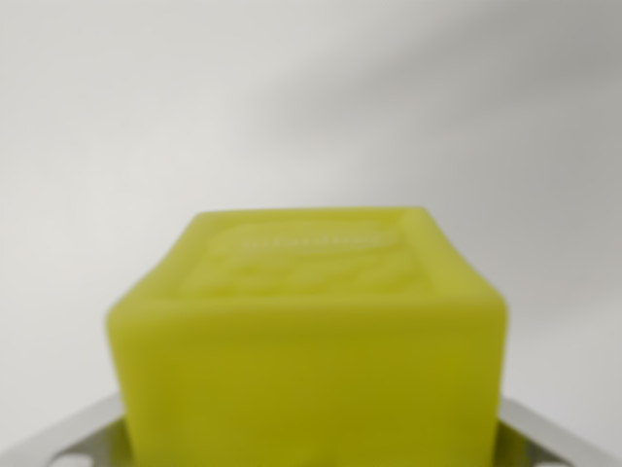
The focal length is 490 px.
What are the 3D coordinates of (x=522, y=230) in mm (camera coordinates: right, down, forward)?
(146, -4, 354)

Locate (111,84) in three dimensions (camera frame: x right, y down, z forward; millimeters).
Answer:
(-137, -100, 328)

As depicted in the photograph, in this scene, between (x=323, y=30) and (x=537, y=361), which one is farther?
(x=537, y=361)

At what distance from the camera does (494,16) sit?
0.313 metres

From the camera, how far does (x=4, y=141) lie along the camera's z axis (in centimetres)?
34.0

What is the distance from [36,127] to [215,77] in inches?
5.04

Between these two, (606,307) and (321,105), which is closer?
(321,105)

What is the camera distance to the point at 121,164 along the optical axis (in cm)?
34.4

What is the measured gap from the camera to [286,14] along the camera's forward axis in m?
0.314

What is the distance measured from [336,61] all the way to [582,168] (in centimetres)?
18.4

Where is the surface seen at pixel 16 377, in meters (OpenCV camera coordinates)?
(-0.241, 0.113, 0.394)

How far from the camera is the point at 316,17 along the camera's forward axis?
0.314 meters

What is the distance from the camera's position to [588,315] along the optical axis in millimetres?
374

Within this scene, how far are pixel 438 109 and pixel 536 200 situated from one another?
0.315ft

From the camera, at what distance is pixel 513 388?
39.4 cm

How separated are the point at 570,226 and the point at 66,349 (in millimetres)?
390

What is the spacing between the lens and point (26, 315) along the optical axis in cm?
37.9

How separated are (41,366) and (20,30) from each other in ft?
0.812

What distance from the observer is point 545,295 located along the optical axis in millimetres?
369

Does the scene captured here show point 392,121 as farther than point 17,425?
No

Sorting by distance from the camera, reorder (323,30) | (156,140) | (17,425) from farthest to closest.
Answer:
1. (17,425)
2. (156,140)
3. (323,30)

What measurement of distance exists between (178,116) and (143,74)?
0.034 m

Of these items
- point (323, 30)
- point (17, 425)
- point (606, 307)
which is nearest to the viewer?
point (323, 30)
